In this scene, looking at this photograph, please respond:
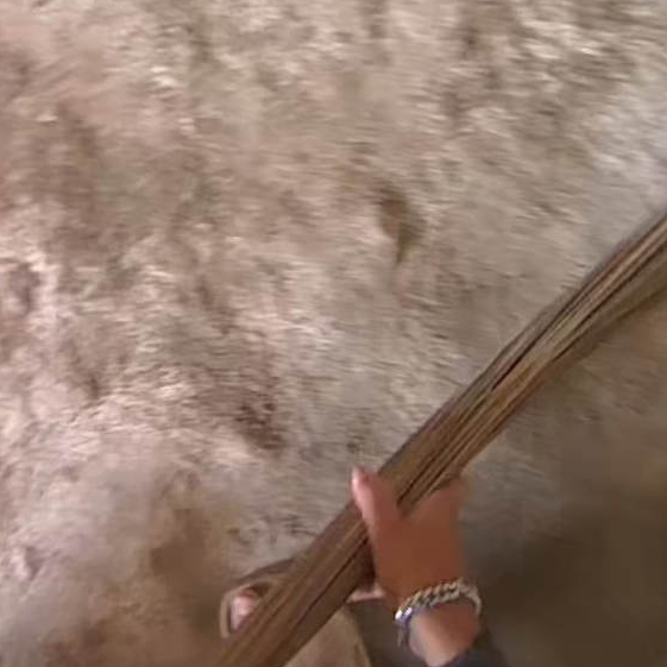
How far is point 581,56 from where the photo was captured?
1.895ft

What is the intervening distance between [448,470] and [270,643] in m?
0.171

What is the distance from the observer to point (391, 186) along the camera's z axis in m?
0.572

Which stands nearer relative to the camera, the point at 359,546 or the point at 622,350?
the point at 359,546

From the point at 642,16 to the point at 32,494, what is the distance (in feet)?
2.132

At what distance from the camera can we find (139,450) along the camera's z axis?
56.5 cm

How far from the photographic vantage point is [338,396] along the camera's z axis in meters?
0.567

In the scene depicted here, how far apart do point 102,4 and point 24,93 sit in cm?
9.4

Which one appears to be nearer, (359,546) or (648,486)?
(359,546)

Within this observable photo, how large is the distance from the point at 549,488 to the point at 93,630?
1.354 feet

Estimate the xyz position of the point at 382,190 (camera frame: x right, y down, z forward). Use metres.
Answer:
(0.041, -0.118, 0.570)

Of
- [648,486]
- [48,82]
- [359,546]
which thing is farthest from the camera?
[648,486]

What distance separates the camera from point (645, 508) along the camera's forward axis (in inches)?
24.02

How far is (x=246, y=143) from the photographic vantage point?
1.848 feet

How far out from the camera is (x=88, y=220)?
21.80 inches

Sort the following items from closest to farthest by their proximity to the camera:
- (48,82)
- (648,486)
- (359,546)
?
(359,546) < (48,82) < (648,486)

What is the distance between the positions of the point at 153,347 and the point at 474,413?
0.866 feet

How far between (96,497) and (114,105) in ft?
1.040

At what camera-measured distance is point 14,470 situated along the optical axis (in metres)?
0.558

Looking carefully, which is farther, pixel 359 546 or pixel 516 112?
pixel 516 112

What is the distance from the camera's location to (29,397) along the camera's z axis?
0.554 m

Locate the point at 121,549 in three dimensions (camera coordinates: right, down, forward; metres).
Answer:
(-0.178, 0.182, 0.563)

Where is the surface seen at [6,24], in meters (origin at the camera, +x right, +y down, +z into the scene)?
(-0.254, -0.239, 0.550)
